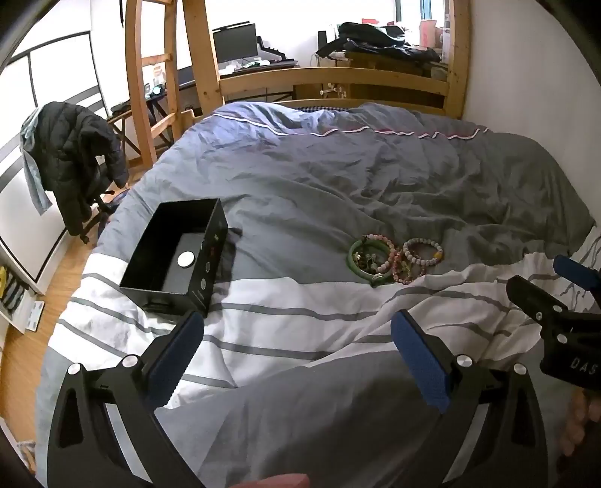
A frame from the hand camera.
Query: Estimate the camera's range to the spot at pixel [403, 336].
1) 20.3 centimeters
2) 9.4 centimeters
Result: 2
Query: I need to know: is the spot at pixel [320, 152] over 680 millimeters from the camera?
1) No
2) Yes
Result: 1
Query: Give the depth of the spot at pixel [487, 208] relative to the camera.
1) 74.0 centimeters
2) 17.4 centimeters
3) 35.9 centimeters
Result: 3
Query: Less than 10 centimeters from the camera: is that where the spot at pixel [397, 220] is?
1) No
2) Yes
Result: 1
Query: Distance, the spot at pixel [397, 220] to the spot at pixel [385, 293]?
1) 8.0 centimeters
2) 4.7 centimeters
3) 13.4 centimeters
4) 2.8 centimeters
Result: 3
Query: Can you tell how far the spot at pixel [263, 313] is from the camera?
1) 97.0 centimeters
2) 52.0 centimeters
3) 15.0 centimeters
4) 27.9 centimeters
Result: 4
